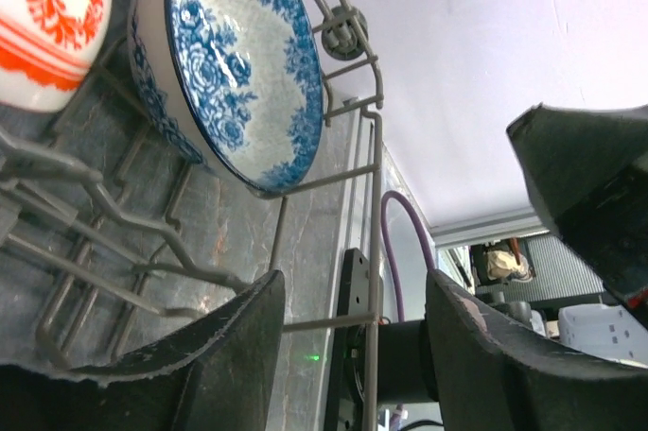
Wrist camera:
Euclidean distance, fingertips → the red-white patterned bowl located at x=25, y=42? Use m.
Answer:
about 0.11 meters
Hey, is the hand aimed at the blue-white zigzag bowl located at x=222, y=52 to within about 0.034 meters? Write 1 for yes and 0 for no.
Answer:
0
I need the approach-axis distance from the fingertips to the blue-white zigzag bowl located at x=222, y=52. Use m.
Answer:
about 0.14 meters
